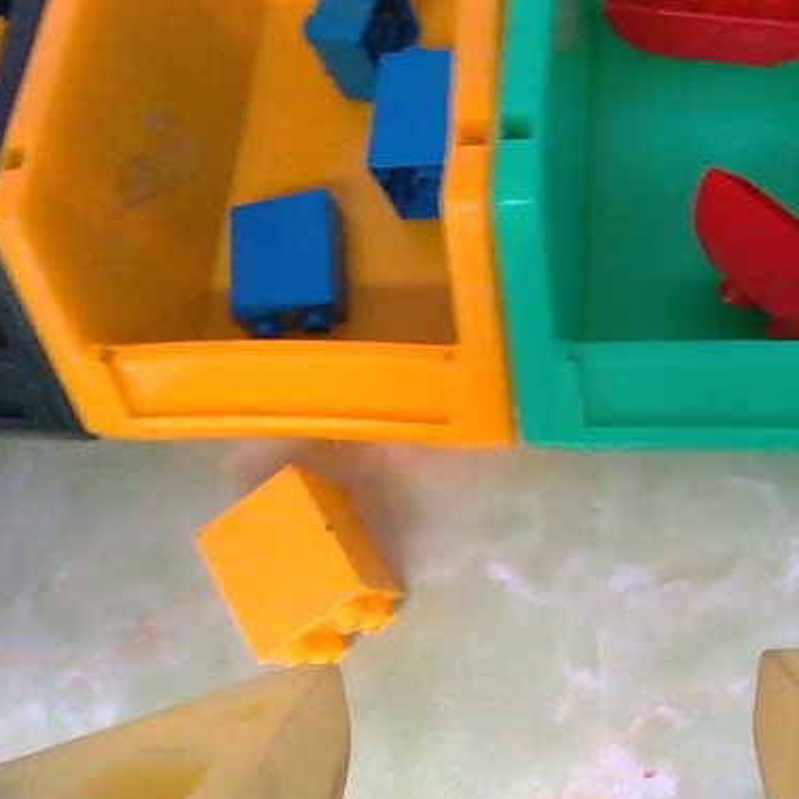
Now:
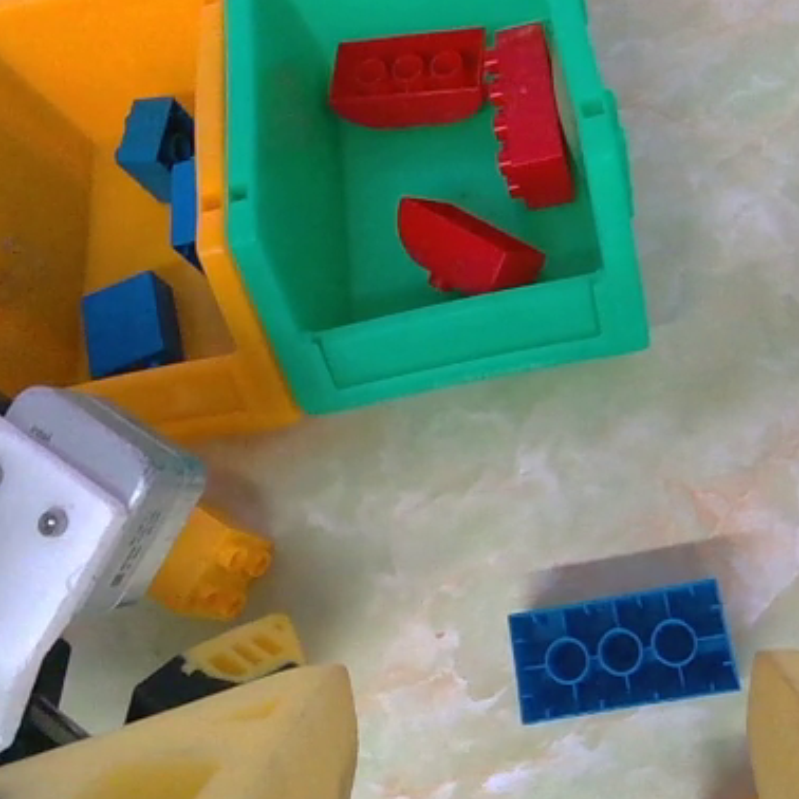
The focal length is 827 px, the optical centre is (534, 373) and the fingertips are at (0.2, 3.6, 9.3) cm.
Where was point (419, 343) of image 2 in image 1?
[717, 390]
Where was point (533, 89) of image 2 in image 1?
out of view
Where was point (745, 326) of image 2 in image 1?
out of view
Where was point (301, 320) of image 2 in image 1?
[556, 322]
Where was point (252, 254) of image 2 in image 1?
[522, 222]
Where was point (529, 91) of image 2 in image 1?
out of view
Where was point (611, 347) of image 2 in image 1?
out of view
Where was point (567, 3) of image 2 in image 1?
out of view
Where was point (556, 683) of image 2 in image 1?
out of view
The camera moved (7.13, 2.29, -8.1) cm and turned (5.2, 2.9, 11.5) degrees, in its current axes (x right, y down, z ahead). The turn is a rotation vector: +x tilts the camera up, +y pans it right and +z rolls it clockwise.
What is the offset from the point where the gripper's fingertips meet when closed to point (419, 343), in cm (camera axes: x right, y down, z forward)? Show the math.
In image 1: (717, 390)
Lens distortion: small
With the camera's turn undone = (717, 390) rotated by (-5.2, -2.9, -11.5) degrees = (682, 432)
Parallax in x = 682 - 419 = 263 px
Pixels from centre = 682 - 534 = 148 px
Depth = (focal length × move right - pixels from centre × move ahead) / parallax = (827 × 7.13 - 148 × (-8.1)) / 263 = (5896.51 - (-1198.8)) / 263 = 7095.31 / 263 = 27.0 cm
Right of the camera = (x - centre x) × depth / focal length = (419 - 534) × 27.0 / 827 = -3.8 cm
Down from the camera = (y - centre y) × depth / focal length = (343 - 373) × 27.0 / 827 = -1.0 cm
Offset = (right, down, depth) - fingertips = (-3.8, -1.0, 27.0) - (0.2, 3.6, 9.3) = (-4.0, -4.6, 17.7) cm
Between the fingers? no
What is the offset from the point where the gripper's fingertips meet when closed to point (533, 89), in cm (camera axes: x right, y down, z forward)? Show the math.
In image 1: out of view, so can't triangulate
Depth ≈ 30.5 cm
Right of the camera = (x - centre x) × depth / focal length = (533 - 534) × 30.5 / 827 = 0.0 cm
Down from the camera = (y - centre y) × depth / focal length = (89 - 373) × 30.5 / 827 = -10.5 cm
Offset = (right, down, depth) - fingertips = (0.0, -10.5, 30.5) - (0.2, 3.6, 9.3) = (-0.2, -14.1, 21.2) cm
Between the fingers? no
